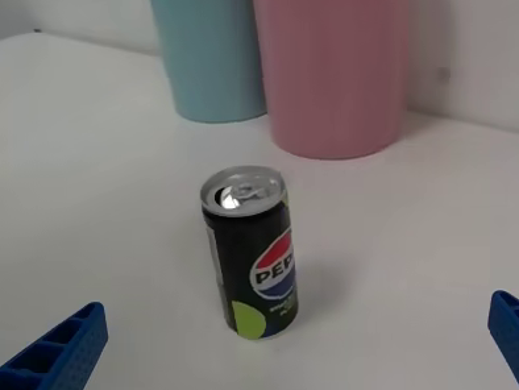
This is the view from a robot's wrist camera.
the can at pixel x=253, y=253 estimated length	11.2 centimeters
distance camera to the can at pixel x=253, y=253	30.3 centimeters
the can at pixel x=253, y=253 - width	5.0 centimeters
